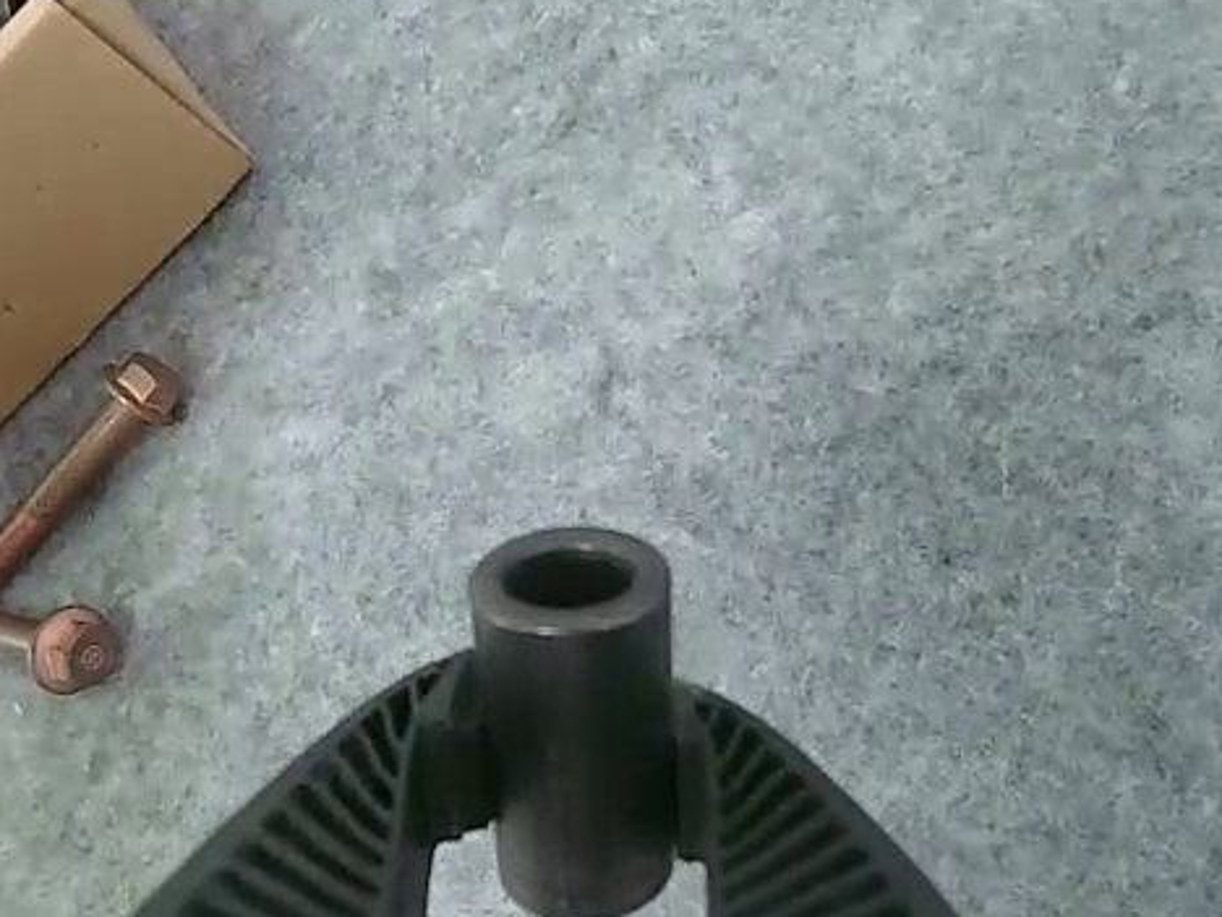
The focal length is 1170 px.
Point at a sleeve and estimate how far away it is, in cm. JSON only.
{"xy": [570, 693], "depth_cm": 11.1}
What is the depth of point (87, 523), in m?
0.292
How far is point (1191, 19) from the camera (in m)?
0.230
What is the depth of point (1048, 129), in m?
0.234
